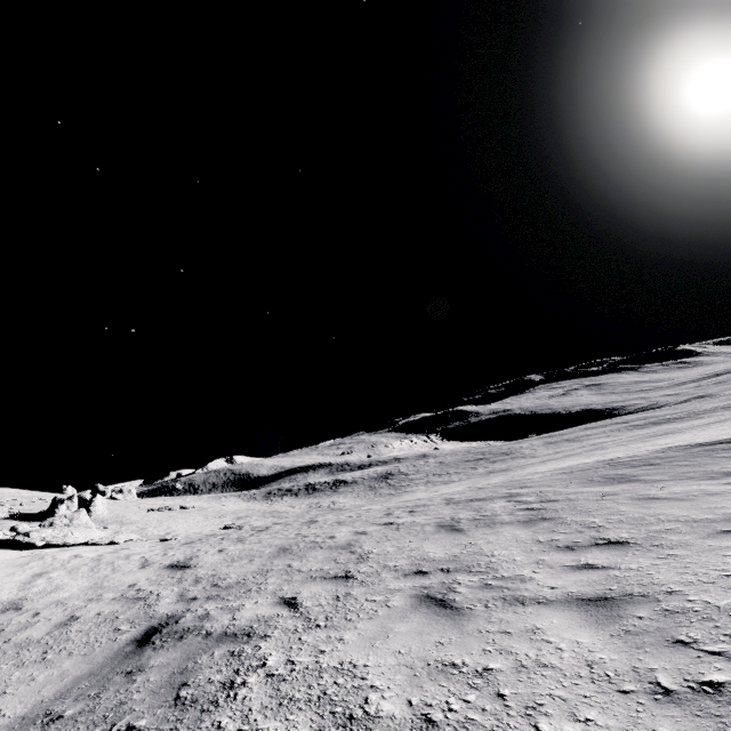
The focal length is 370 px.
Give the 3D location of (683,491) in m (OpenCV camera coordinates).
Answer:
(6.65, 2.64, 7.64)

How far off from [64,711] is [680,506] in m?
8.93

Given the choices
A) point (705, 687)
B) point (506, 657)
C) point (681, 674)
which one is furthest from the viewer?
point (506, 657)

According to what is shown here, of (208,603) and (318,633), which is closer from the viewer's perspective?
(318,633)

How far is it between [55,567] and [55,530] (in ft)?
15.5

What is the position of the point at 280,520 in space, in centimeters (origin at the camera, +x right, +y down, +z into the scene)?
(-810, 1473, 3478)

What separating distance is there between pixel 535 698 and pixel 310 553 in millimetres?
6689

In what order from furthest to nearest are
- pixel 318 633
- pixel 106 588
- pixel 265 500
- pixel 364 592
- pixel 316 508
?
pixel 265 500
pixel 316 508
pixel 106 588
pixel 364 592
pixel 318 633

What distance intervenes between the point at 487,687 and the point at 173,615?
548cm

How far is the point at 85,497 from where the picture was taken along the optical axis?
135 feet

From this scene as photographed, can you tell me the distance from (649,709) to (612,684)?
0.28 metres

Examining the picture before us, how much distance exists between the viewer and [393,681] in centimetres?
278

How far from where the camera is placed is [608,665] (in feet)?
8.26

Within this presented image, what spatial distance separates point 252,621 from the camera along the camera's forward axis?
475 centimetres

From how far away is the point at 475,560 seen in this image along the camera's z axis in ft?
18.8

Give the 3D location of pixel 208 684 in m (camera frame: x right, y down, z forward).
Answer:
(-1.40, 2.85, 3.26)

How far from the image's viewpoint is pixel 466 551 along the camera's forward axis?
6270 mm

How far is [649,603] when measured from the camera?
3217 mm

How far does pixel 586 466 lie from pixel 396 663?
16.1 meters

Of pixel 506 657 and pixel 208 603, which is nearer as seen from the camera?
pixel 506 657

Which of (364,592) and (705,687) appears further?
(364,592)

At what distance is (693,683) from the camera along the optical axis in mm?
2152

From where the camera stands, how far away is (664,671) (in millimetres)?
2326
